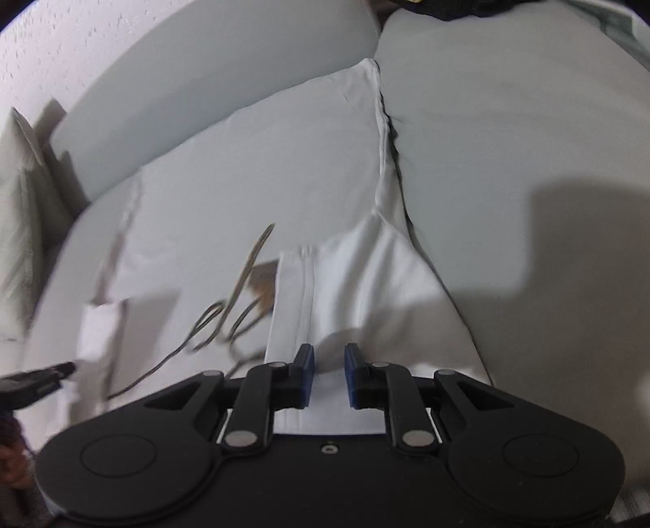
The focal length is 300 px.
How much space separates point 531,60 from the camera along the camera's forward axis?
13.0 cm

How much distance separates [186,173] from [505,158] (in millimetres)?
372

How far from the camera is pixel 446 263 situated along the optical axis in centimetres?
14.8

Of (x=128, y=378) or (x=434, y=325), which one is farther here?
(x=128, y=378)

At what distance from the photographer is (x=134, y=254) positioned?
30.4 centimetres

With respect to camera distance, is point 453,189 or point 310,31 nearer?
point 453,189

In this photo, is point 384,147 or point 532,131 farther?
point 384,147

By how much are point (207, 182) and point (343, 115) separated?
0.17 meters

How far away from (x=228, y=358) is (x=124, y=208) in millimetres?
394

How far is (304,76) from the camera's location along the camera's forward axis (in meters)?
0.40

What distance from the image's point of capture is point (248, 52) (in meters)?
0.38

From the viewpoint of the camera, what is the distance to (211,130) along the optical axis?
0.40 metres

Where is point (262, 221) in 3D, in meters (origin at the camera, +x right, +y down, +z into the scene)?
(-0.057, -0.050, 0.239)

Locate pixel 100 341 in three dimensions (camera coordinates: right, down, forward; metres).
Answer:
(-0.245, 0.062, 0.246)

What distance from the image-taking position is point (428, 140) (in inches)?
7.01

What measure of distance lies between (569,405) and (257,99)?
1.805 ft

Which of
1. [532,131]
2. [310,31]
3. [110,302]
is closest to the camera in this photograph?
[532,131]

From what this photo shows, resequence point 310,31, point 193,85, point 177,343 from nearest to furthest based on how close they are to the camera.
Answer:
point 177,343, point 310,31, point 193,85

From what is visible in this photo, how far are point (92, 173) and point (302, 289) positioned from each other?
2.590 ft

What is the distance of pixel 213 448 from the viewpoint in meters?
0.05

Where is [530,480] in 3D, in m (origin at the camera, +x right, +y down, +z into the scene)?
(0.037, 0.037, 0.038)

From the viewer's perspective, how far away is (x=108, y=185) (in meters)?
0.59

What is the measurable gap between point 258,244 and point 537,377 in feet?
0.66
